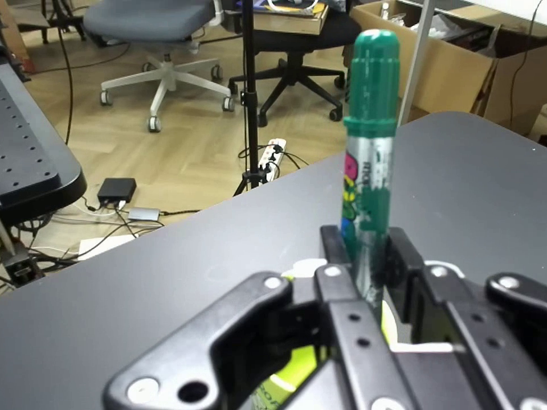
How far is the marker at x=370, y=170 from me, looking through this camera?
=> The distance between the lens and the marker at x=370, y=170 is 14.8 cm.
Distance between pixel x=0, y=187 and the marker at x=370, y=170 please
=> As the crow flies, pixel x=0, y=187 to the marker at x=370, y=170 is 41.5 cm.
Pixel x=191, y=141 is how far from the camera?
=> Measured from the camera, pixel x=191, y=141 is 197.1 cm away.
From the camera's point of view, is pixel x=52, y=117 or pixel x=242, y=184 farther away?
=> Of pixel x=242, y=184 and pixel x=52, y=117, the more distant from the viewpoint is pixel x=52, y=117.
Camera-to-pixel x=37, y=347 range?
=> From where the picture was taken, pixel x=37, y=347 is about 33.2 cm away.
